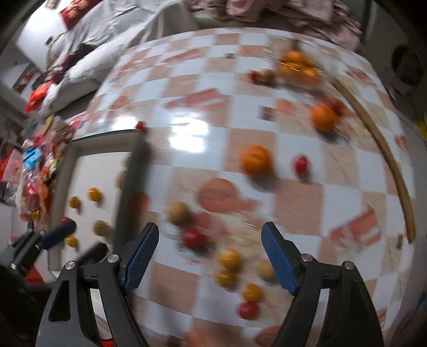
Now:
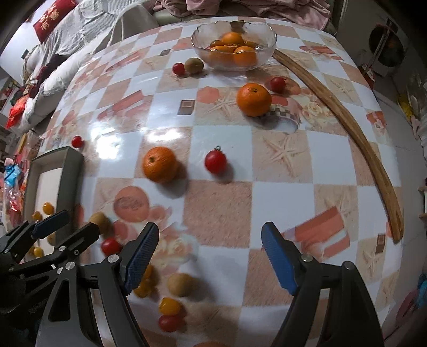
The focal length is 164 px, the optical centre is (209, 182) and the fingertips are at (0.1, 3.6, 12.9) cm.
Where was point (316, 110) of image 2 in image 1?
[361, 131]
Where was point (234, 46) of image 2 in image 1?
[301, 66]
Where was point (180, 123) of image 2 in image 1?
[264, 127]
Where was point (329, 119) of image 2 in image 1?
[369, 140]
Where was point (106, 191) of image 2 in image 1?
[185, 181]
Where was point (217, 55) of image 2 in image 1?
[291, 72]
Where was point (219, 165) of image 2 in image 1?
[305, 168]
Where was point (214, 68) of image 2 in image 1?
[286, 83]
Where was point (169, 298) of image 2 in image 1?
[252, 284]
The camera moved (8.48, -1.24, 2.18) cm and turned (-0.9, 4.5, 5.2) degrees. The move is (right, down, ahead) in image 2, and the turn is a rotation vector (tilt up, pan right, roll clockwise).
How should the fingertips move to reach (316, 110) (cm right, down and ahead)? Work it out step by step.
In image 1: (361, 131)
Lens distortion: too large to triangulate
Depth by eye ≈ 16.2 cm
Right of the camera ≈ 13.6 cm
Down from the camera ≈ -9.2 cm
From the fingertips = (right, down, depth) - fingertips = (13.6, -9.2, 16.2) - (0.1, 3.6, 12.9) = (13.5, -12.8, 3.3) cm
Between the fingers? no
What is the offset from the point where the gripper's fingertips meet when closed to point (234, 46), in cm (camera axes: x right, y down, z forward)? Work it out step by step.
In image 1: (301, 66)
Lens distortion: too large to triangulate
Depth by eye ≈ 17.6 cm
Right of the camera ≈ 3.6 cm
Down from the camera ≈ -19.6 cm
From the fingertips = (right, down, depth) - fingertips = (3.6, -19.6, 17.6) - (0.1, 3.6, 12.9) = (3.5, -23.2, 4.7) cm
Between the fingers? no
